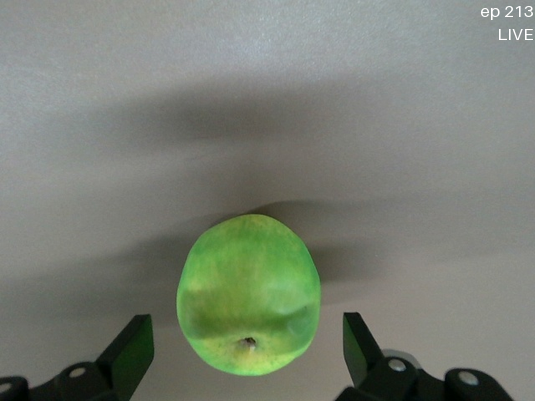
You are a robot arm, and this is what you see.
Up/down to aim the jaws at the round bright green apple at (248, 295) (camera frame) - Up.
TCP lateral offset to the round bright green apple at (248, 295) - Right: 0.1 cm.
